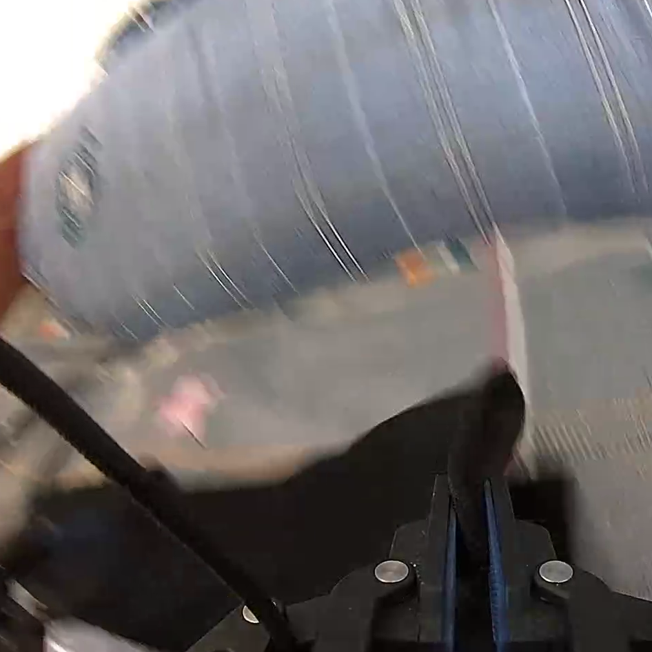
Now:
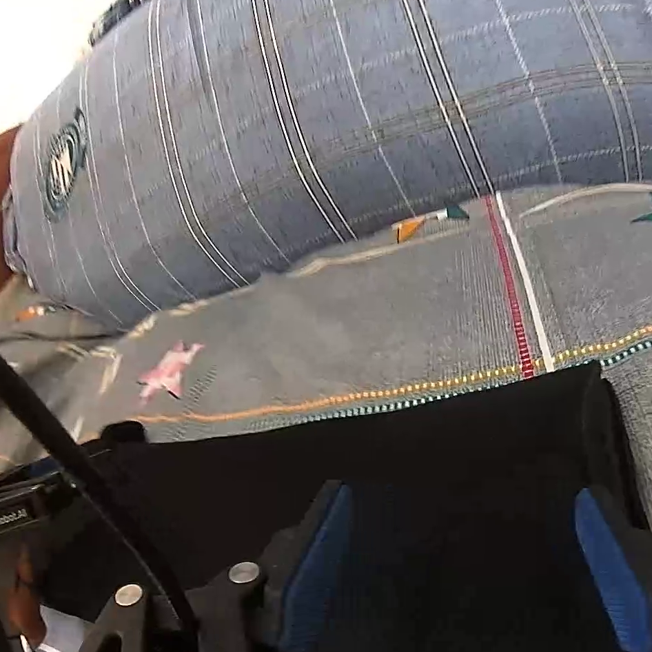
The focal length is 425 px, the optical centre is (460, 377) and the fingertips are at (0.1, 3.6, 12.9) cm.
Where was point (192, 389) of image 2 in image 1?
[214, 436]
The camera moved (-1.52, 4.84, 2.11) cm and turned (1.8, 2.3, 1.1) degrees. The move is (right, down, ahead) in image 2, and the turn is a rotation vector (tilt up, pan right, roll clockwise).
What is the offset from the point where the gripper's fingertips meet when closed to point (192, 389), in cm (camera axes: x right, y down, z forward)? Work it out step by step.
Same point in image 1: (214, 436)
Lens distortion: too large to triangulate
Depth: about 28.7 cm
Right of the camera: about -21.1 cm
Down from the camera: about 0.9 cm
From the fingertips = (right, down, depth) - fingertips = (-21.1, 0.9, 28.7) - (0.1, 3.6, 12.9) = (-21.2, -2.7, 15.8) cm
Would closing now pinch that exact spot? no
